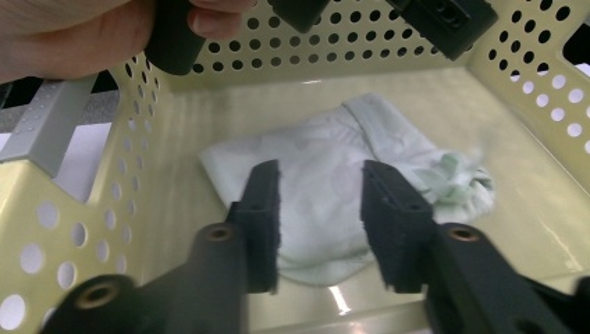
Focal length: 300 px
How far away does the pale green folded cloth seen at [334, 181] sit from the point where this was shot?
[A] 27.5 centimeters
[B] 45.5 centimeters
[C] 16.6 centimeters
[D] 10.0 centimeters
C
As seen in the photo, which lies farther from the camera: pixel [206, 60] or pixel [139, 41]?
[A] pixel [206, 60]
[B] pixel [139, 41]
A
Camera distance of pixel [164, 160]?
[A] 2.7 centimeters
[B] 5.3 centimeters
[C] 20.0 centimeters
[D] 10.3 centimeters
C
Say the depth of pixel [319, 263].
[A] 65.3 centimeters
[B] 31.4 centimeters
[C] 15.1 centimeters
C
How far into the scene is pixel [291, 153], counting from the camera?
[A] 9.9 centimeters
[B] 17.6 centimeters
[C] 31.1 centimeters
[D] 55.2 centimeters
B
